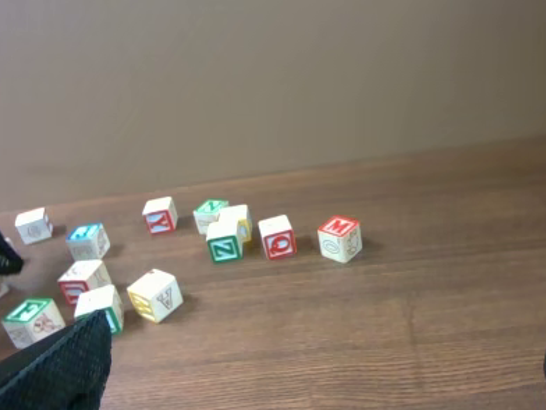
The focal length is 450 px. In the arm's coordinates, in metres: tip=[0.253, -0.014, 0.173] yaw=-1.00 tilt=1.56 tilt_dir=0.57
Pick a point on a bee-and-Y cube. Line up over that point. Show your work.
Bee-and-Y cube: at (87, 275)
Where the gripper would land: below the picture
Gap right in the picture ~ -0.246 m
Gap up in the picture ~ 0.263 m
Picture right, in the arm's axes = (cos(yaw), sin(yaw)) = (cos(-1.00), sin(-1.00)) = (0.540, -0.841)
Picture up, in the arm's axes = (-sin(yaw), cos(yaw)) = (0.841, 0.540)
Move = gap right * picture right + gap up * picture up = -0.246 * (0.540, -0.841) + 0.263 * (0.841, 0.540) = (0.088, 0.349) m
Goal = tip + move = (0.253, -0.014) + (0.088, 0.349) = (0.341, 0.335) m
Distance to move = sqrt(0.088**2 + 0.349**2) = 0.360 m
Lined up to begin with (within 0.02 m)? 0.360 >= 0.02, so no
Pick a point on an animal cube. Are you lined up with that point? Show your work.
Animal cube: at (155, 293)
Where the gripper would land: below the picture
Gap right in the picture ~ -0.169 m
Gap up in the picture ~ 0.230 m
Picture right, in the arm's axes = (cos(yaw), sin(yaw)) = (cos(-1.00), sin(-1.00)) = (0.540, -0.841)
Picture up, in the arm's axes = (-sin(yaw), cos(yaw)) = (0.841, 0.540)
Move = gap right * picture right + gap up * picture up = -0.169 * (0.540, -0.841) + 0.230 * (0.841, 0.540) = (0.102, 0.266) m
Goal = tip + move = (0.253, -0.014) + (0.102, 0.266) = (0.355, 0.252) m
Distance to move = sqrt(0.102**2 + 0.266**2) = 0.285 m
Lined up (within 0.02 m)? 0.285 >= 0.02, so no
